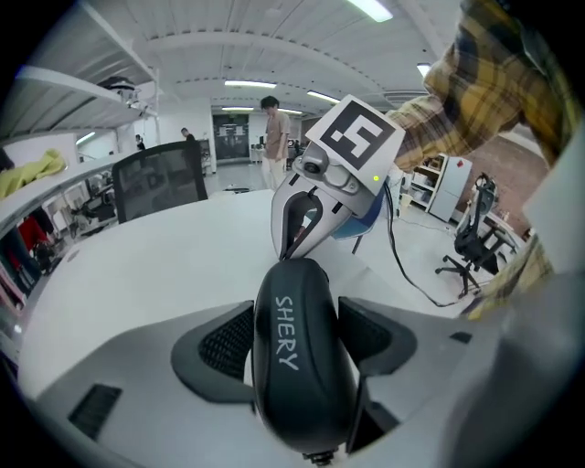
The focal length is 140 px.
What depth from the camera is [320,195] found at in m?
0.155

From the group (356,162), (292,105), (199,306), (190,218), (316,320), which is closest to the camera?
(316,320)

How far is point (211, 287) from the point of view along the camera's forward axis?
16.5cm

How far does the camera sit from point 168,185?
50.2 centimetres

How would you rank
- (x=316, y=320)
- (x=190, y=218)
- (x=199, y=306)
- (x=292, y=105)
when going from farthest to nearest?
(x=292, y=105) > (x=190, y=218) > (x=199, y=306) > (x=316, y=320)

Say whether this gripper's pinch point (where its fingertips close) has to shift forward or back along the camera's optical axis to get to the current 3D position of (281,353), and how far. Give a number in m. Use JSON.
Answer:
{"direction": "back", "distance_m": 0.050}

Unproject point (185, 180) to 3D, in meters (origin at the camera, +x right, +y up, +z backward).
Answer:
(-0.518, 0.253, -0.533)

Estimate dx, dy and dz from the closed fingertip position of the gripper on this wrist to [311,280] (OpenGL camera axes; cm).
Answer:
(0.5, 1.9, 1.0)

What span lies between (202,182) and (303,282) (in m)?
0.705

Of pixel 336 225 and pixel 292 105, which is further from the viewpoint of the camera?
pixel 292 105

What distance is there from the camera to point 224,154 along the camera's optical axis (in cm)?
475.2

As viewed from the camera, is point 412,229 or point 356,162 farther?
point 412,229

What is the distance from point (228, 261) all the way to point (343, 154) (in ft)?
0.688

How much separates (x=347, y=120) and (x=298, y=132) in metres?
6.622

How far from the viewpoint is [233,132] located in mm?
4444

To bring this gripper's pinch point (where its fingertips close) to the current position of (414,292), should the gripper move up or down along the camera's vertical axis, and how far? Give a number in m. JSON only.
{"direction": "down", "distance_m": 0.611}

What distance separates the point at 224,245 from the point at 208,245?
0.031 m

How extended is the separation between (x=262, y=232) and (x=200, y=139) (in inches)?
221.46

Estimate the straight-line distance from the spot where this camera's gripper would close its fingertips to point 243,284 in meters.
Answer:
0.101

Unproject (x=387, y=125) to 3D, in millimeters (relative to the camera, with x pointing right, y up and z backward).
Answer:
(88, 103, -96)

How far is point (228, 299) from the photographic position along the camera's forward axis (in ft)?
0.507

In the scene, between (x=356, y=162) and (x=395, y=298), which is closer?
(x=356, y=162)

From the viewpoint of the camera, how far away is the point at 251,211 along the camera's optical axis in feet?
1.120

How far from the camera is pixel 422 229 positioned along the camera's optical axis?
7.538 ft

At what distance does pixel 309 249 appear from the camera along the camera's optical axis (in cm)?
16.3

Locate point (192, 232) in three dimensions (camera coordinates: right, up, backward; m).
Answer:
(-0.218, 0.002, -0.258)

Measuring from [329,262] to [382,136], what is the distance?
182mm
